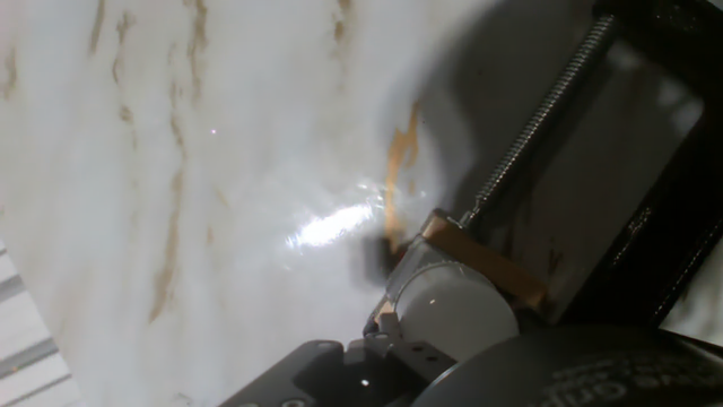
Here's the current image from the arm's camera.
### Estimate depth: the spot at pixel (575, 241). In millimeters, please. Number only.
311

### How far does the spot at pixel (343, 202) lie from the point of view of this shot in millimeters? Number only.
314

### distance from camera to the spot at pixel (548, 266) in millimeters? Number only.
312

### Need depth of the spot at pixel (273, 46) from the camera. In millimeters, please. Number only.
311

